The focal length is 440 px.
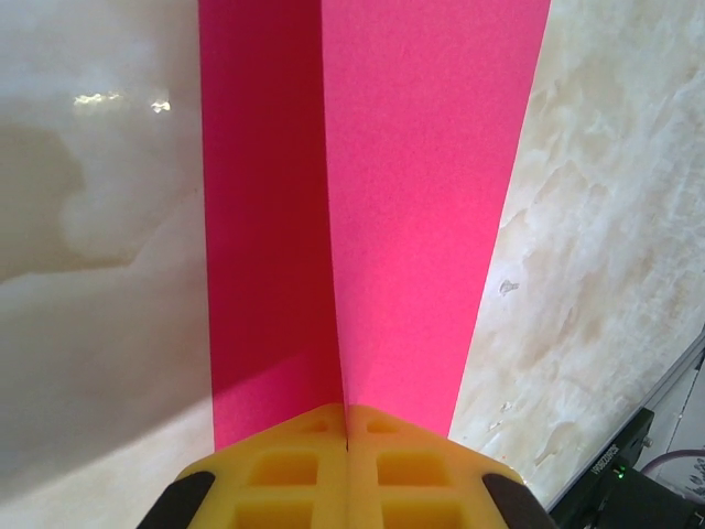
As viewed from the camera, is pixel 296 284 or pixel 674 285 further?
pixel 674 285

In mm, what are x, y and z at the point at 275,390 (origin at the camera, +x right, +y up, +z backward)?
(-17, -30, -106)

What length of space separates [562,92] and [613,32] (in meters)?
0.04

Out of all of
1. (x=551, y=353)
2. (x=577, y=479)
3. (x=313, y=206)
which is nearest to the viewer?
(x=313, y=206)

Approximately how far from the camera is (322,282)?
0.344ft

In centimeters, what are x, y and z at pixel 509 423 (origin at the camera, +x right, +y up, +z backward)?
(8.3, -7.8, -21.8)

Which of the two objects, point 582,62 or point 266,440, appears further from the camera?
point 582,62

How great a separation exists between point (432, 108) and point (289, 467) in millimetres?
90

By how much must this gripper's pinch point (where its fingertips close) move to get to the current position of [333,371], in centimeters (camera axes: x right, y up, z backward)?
(-0.4, 0.6, -2.3)

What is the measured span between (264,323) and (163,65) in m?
0.06

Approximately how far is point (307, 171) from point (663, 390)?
1.768 feet

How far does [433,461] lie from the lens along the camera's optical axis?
70mm

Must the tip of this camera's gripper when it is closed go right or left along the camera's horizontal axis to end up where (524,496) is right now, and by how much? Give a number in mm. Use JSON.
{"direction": "right", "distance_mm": 24}

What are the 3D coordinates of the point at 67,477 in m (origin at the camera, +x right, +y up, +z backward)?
(-0.055, -0.041, -0.084)

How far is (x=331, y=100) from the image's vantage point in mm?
91

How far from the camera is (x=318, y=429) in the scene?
8.0 centimetres

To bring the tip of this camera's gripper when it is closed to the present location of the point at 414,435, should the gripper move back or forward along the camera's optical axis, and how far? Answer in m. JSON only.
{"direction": "back", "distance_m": 0.018}

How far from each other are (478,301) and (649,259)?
19.0 cm

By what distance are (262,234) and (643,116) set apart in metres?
0.20

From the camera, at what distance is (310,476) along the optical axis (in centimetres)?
7.2

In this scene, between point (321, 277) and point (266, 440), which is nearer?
point (266, 440)

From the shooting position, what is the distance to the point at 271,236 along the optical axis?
0.302 ft

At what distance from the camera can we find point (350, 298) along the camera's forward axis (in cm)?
11.4

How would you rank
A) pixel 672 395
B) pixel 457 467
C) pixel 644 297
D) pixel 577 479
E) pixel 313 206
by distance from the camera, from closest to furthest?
1. pixel 457 467
2. pixel 313 206
3. pixel 644 297
4. pixel 577 479
5. pixel 672 395

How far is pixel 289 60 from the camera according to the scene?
0.271 feet

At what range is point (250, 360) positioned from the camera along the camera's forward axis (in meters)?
0.10

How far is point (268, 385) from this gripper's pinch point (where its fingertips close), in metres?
0.02
